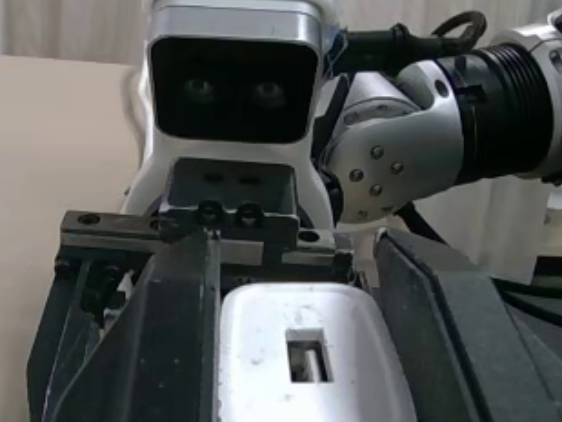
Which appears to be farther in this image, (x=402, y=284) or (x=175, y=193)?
(x=175, y=193)

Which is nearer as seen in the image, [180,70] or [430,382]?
[430,382]

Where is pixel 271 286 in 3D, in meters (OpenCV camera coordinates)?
(-0.001, 0.010, 0.097)

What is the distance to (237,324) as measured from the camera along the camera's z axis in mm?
89

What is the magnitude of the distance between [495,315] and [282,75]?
0.345ft

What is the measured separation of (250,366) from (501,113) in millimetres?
227

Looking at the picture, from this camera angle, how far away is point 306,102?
179 millimetres

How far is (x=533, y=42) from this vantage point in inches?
11.53

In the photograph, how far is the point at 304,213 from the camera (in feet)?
0.671

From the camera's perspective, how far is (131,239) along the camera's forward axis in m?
0.185

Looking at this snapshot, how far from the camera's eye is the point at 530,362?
7.0cm

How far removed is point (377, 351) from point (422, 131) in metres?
0.201

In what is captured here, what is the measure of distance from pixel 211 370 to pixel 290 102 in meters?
0.118

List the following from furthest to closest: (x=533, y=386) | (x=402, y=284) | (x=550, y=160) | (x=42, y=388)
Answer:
(x=550, y=160) → (x=42, y=388) → (x=402, y=284) → (x=533, y=386)

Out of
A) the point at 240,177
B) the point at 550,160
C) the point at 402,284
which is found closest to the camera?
the point at 402,284

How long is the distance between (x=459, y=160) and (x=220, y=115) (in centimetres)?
13.7

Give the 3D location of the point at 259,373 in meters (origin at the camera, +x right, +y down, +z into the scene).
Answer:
(-0.003, 0.018, 0.081)

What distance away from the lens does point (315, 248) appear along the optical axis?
0.191 m

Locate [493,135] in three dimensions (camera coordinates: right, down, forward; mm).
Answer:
(82, -29, 286)

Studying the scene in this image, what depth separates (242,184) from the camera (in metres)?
0.190

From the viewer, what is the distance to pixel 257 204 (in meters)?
0.184

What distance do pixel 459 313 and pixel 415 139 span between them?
0.208m
